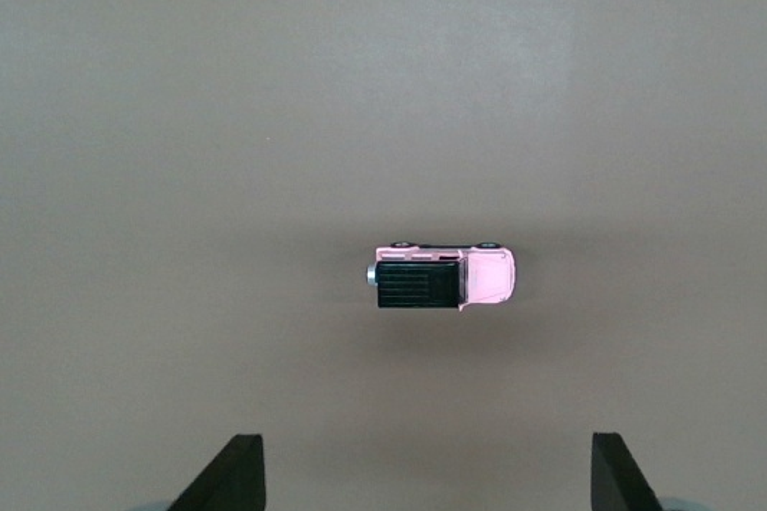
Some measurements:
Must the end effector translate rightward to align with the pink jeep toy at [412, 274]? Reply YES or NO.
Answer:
NO
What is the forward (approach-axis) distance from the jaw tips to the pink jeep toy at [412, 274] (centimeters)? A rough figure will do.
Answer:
31 cm
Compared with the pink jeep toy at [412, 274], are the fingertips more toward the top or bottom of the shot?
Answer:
bottom
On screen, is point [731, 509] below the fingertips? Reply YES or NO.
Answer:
YES
